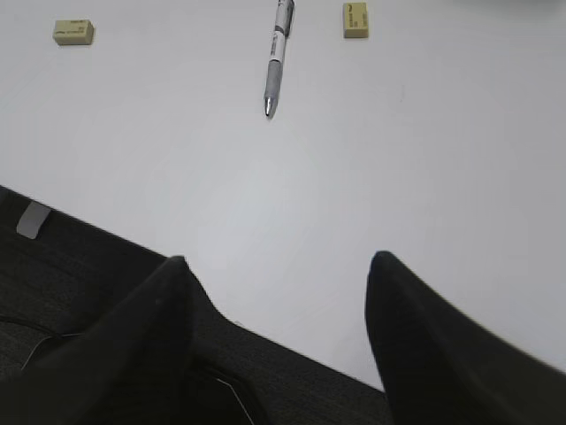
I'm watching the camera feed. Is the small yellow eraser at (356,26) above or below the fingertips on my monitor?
The small yellow eraser at (356,26) appears above the fingertips in the image.
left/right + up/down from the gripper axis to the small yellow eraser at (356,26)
You'd move 7.6 centimeters right and 5.0 centimeters up.
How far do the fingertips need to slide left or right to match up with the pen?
Looks like 1.1 centimeters right.
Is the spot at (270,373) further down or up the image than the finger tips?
The spot at (270,373) is further down in the image.
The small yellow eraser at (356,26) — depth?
Roughly 39.7 centimeters.
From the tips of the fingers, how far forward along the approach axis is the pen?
Roughly 34.2 centimeters ahead of the tips.
